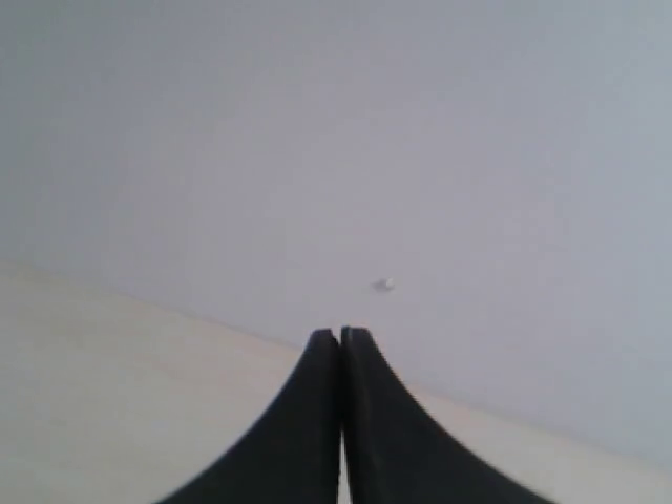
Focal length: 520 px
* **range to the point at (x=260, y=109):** 627 mm
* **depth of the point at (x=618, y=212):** 679 mm
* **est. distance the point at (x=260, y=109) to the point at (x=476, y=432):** 487 mm
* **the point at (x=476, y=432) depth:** 665 mm
